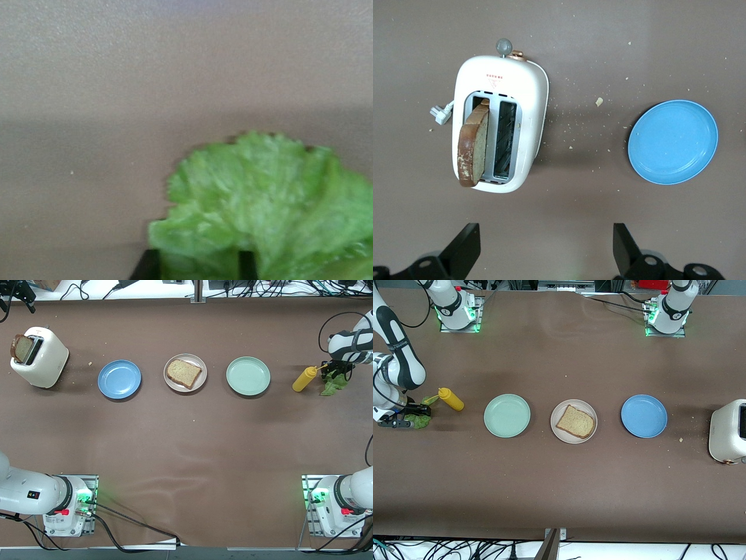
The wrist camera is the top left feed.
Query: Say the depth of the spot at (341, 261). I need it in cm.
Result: 13.7
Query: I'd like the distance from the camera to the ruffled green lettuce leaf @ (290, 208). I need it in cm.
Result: 13.8
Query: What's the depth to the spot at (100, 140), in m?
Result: 0.159
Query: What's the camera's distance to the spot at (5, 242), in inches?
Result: 6.9
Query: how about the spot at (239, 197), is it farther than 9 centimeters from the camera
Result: Yes.
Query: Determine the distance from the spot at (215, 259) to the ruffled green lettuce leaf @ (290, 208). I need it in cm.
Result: 4.0
